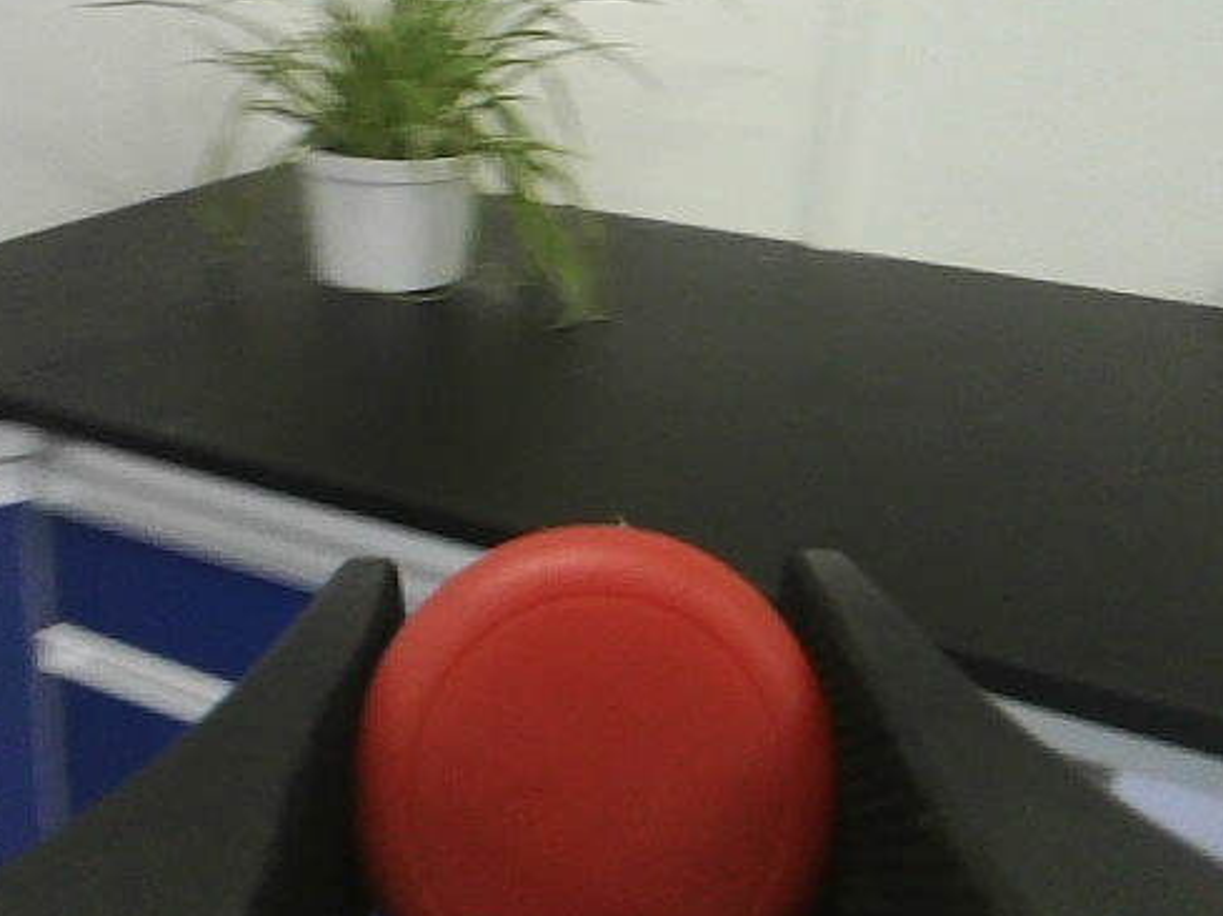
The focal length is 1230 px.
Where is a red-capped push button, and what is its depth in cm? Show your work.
Pixel: (591, 762)
Edge pixels: (358, 755), (831, 755)
Apparent size = 831 - 358 = 473 px
True size ≈ 3.5 cm
Distance = focal length * true size / apparent size = 1230 * 3.5 / 473 = 9.1 cm
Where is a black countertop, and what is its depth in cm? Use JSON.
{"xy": [876, 414], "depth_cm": 90.5}
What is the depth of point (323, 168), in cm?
112.9
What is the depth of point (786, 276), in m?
1.195
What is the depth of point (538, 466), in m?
0.818
